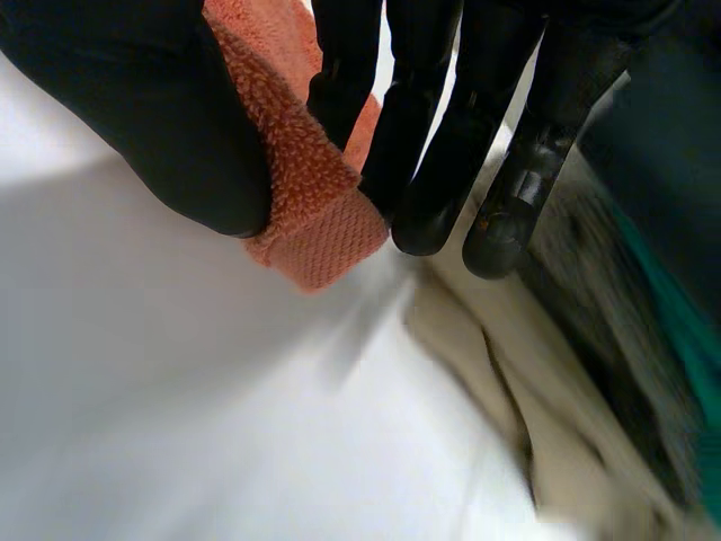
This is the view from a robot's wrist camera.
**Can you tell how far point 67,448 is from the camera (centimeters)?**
10

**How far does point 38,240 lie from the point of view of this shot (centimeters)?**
12

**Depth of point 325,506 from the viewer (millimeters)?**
140

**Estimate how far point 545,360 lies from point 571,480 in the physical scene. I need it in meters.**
0.06

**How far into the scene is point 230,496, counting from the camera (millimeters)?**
122

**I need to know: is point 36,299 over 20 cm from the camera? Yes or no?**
No

